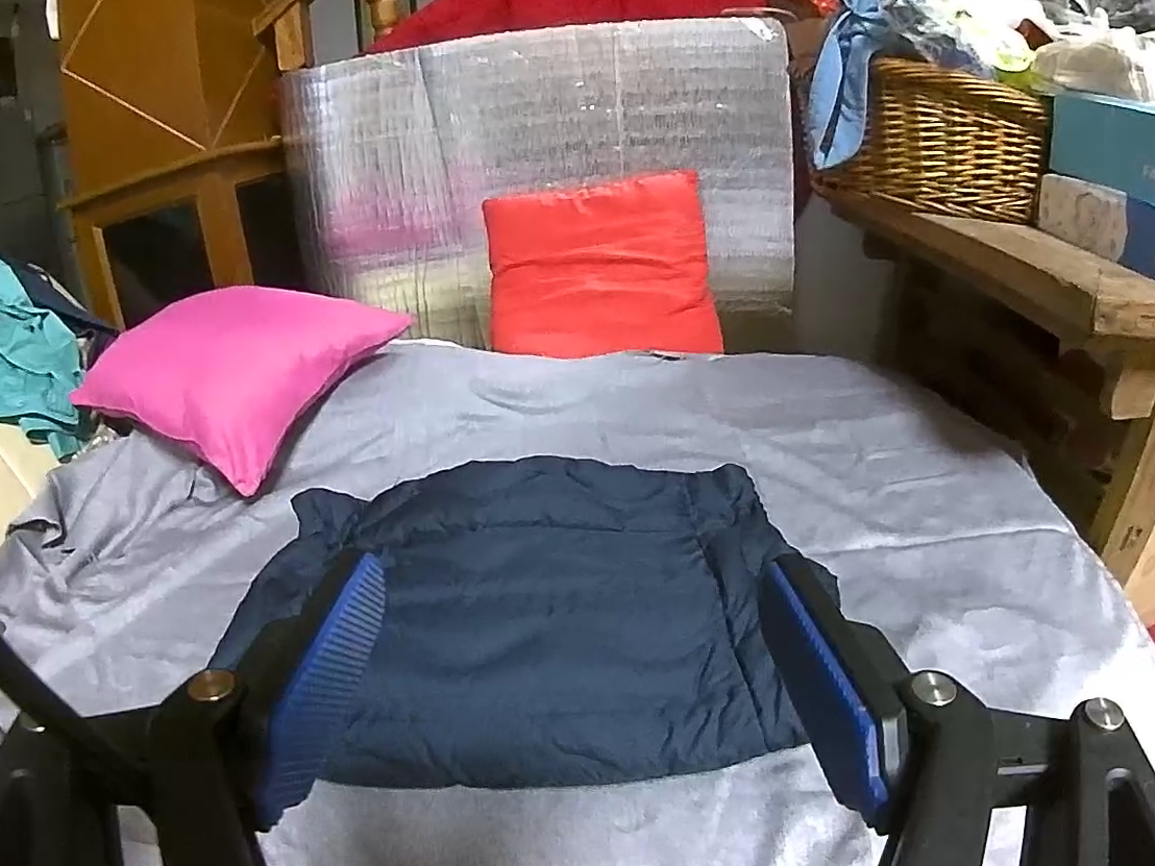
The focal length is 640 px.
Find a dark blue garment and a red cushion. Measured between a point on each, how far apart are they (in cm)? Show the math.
Dark blue garment: at (568, 632), depth ≈ 41.3 cm
Red cushion: at (592, 269), depth ≈ 111.1 cm
Gap in the image plane ≈ 37.2 cm
Depth gap = 111.1 - 41.3 = 69.8 cm
Straight-line distance = √(gap in the image plane² + depth gap²) = √(37.2² + 69.8²) = 79.1 cm
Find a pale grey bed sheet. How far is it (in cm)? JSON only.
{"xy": [117, 585], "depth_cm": 59.0}
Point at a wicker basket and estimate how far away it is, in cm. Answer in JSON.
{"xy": [951, 142], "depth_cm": 70.6}
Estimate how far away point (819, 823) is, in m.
0.310
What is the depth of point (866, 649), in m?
0.080
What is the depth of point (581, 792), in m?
0.359
